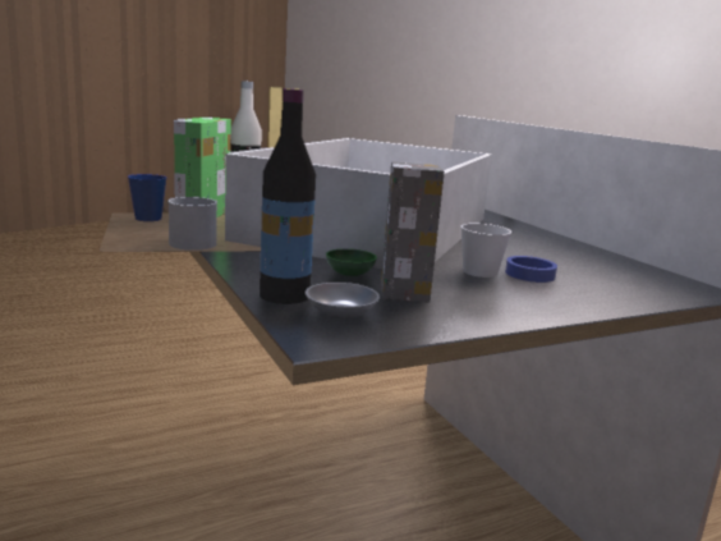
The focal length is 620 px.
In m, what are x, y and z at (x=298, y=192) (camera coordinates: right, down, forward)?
(-0.086, -0.108, 0.862)

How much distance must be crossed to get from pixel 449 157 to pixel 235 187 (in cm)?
64.9

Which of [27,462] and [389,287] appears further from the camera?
[27,462]

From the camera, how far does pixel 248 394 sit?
2.10m

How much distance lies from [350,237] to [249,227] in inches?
8.27

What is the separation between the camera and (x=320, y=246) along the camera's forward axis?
3.773 feet

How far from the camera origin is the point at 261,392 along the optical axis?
2123 mm

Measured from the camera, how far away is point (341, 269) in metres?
1.04

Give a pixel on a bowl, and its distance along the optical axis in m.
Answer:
[341,298], 0.920 m

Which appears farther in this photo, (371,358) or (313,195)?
(313,195)

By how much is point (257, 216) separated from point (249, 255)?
8.6 centimetres

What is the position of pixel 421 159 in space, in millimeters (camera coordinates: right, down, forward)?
(161, -295, 1642)

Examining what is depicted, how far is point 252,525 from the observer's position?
1.49m

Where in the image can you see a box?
(410, 232)

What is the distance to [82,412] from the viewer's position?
75.60 inches

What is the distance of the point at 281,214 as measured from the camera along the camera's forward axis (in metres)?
0.87

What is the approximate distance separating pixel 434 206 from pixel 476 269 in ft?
0.78

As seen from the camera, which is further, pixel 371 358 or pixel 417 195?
pixel 417 195

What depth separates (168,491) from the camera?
158.7 centimetres

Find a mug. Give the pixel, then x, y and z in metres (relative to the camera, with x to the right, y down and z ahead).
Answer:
[192,223], at (-0.304, -0.086, 1.129)
